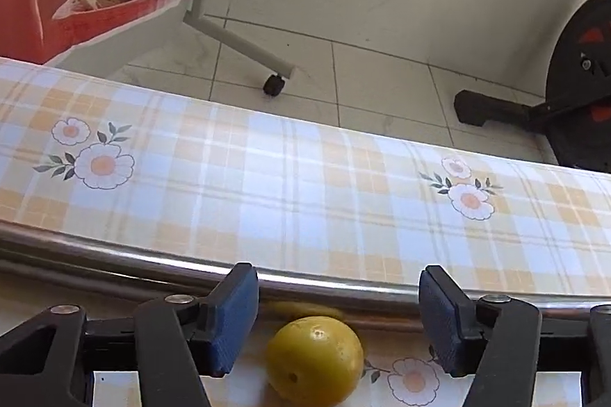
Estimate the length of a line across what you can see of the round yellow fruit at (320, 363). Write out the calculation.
Physical size ≈ 4.6 cm
Edge pixels: (265, 363), (363, 363)
Apparent size = 363 − 265 = 98 px
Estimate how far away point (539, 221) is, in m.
0.40
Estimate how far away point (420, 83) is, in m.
1.44
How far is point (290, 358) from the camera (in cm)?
22.3
